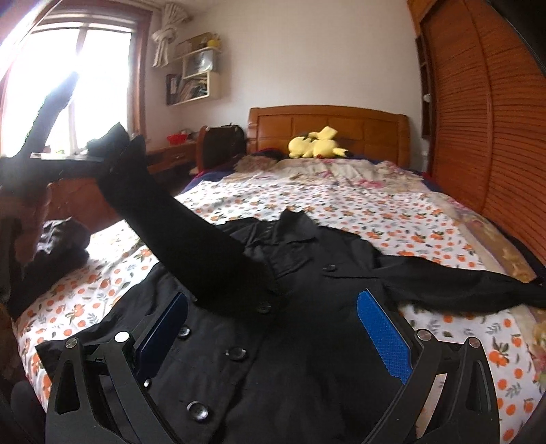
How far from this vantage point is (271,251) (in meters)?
0.461

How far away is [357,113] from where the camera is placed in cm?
152.0

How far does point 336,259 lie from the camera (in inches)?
16.51

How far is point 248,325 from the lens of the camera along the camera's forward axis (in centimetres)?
27.5

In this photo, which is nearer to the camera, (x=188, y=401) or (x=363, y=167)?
(x=188, y=401)

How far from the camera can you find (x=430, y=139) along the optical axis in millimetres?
1118

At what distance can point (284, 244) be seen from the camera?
18.75 inches

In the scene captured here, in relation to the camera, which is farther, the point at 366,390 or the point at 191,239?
the point at 191,239

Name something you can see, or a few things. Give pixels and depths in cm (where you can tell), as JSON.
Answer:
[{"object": "slatted wardrobe", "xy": [477, 120]}, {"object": "black double-breasted coat", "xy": [307, 273], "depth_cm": 39.1}, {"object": "orange-print sheet", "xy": [341, 205], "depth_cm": 75.7}, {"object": "wooden headboard", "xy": [364, 128], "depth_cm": 153.0}, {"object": "yellow plush toy", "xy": [315, 143], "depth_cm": 153.8}, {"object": "sleeve", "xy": [190, 246], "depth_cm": 28.0}]

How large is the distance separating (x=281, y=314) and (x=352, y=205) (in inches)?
23.10

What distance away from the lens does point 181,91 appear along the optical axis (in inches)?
66.47

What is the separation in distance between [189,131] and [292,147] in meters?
1.271

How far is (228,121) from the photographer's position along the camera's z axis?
192.4 centimetres

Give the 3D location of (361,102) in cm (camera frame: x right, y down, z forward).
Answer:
(79.6, -116.9, 150.5)

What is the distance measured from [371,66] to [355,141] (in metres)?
0.812

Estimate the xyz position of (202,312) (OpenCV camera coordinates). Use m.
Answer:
(-0.111, 0.126, 0.300)

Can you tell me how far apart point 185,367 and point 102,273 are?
0.355 metres

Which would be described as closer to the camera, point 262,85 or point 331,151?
point 331,151
